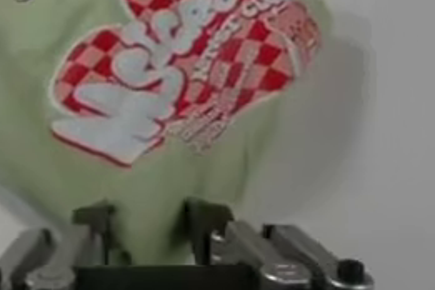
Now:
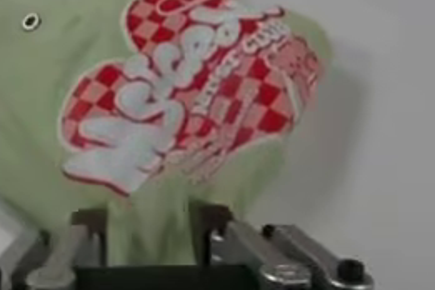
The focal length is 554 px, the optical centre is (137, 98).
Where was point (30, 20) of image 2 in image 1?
out of view
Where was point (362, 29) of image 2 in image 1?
[357, 3]
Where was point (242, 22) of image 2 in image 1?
out of view
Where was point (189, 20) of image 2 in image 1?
out of view
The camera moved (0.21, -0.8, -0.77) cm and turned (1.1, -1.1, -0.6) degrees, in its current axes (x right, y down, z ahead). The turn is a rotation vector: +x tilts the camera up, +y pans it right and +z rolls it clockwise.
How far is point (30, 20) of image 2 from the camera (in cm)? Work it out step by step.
In image 1: out of view, so can't triangulate
Depth by eye ≈ 38.0 cm
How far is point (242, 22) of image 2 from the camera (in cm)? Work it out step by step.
In image 1: out of view, so can't triangulate
Depth by eye ≈ 32.4 cm
